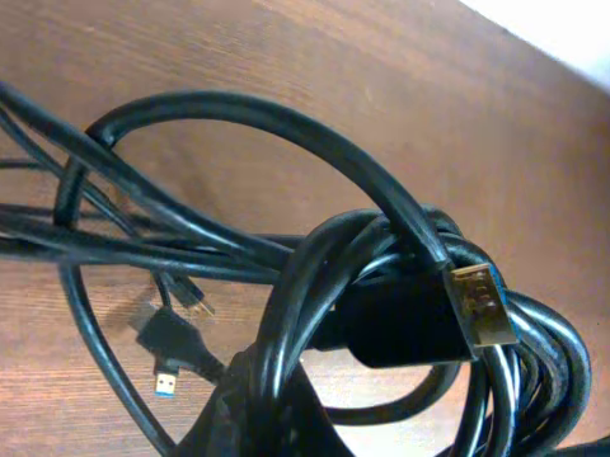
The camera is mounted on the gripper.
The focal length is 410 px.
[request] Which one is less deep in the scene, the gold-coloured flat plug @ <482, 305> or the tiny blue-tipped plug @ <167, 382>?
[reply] the gold-coloured flat plug
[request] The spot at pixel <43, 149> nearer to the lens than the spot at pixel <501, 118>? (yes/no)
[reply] yes
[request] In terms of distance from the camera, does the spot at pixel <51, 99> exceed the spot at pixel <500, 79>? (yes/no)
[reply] no
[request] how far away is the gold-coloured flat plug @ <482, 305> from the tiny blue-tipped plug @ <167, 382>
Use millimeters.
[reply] 262 millimetres
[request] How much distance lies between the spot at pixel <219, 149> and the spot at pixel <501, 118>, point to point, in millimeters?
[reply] 441 millimetres
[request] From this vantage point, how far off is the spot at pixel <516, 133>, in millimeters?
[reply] 617 millimetres
